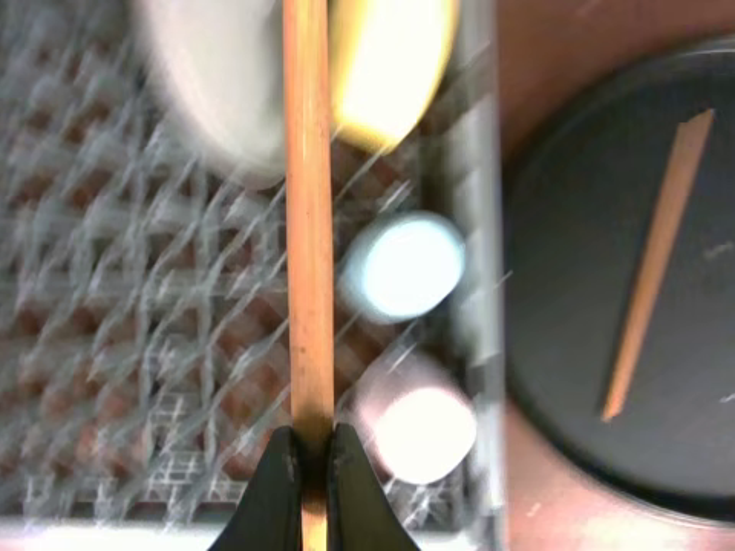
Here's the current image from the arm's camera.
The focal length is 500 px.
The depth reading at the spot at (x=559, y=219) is 0.41 m.
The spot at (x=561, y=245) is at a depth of 0.41 m.
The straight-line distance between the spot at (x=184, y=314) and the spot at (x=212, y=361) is 0.05 m.
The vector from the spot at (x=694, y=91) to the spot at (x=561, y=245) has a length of 0.15 m.
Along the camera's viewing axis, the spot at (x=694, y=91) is 0.40 m out.
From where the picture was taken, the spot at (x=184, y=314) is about 0.40 m away.
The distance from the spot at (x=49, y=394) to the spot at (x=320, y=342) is 0.42 m.
